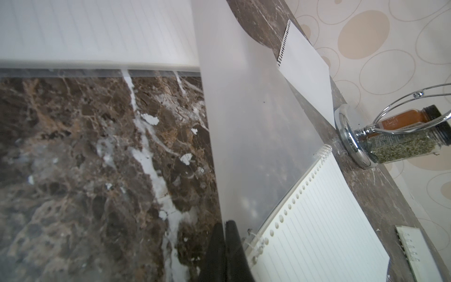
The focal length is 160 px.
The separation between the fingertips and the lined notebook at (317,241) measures 12.5 cm.
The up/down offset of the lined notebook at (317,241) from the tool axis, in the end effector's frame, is 7.1 cm down.
